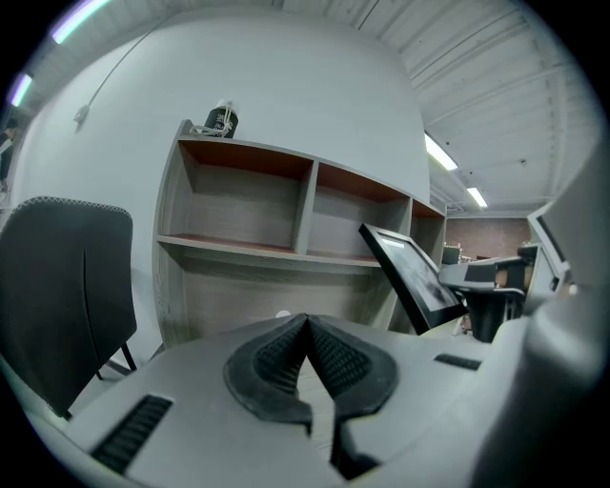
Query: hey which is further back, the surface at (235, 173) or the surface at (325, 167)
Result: surface at (235, 173)
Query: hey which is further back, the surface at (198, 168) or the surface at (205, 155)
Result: surface at (198, 168)
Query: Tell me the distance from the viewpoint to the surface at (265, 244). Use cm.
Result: 39.0
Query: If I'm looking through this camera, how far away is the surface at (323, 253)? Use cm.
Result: 39.0
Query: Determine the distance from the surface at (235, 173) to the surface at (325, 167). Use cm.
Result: 24.6
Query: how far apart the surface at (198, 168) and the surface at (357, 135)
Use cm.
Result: 54.2
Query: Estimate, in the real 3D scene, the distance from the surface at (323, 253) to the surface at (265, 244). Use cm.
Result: 16.2
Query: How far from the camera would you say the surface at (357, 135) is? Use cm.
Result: 44.3
